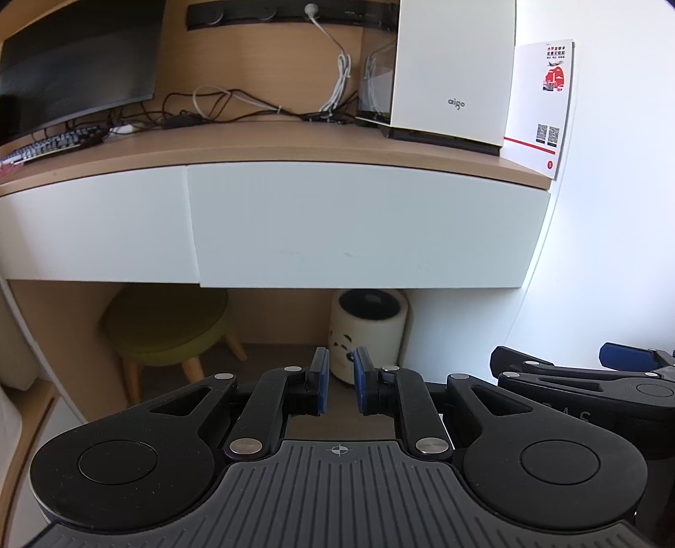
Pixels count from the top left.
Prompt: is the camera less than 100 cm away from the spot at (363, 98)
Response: yes

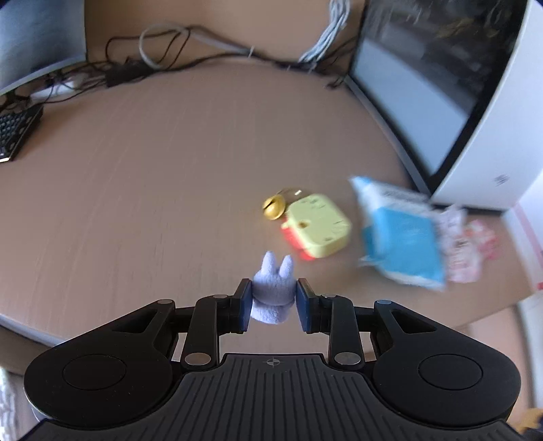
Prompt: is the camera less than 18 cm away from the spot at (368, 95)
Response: no

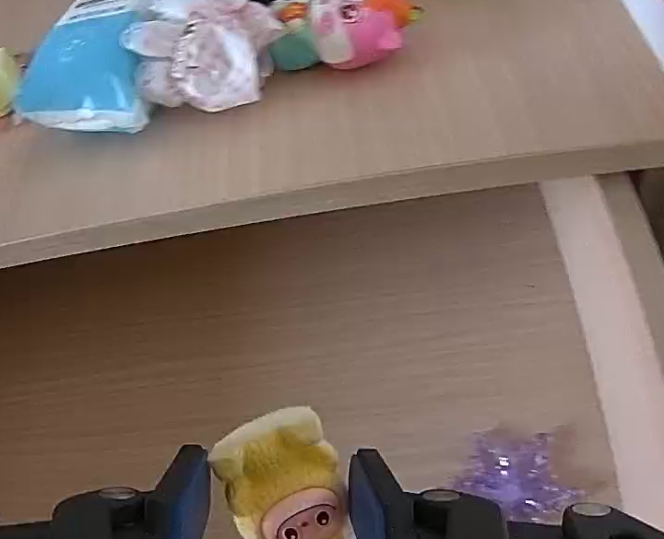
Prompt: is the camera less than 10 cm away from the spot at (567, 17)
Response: no

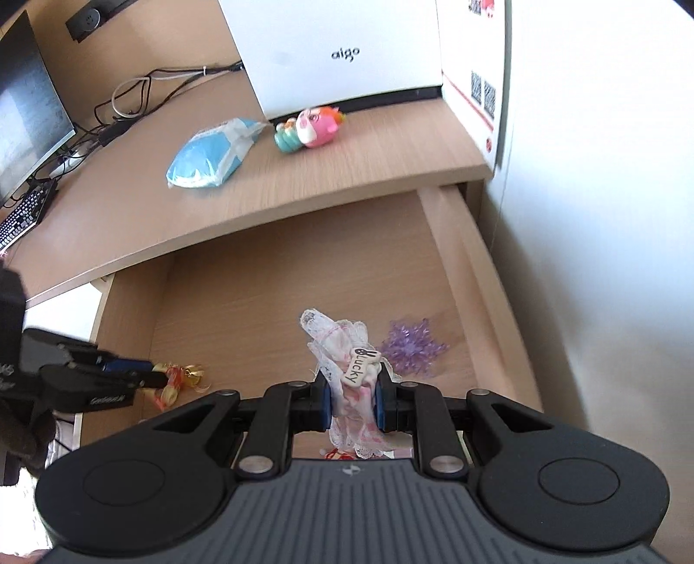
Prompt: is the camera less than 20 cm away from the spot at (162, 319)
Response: no

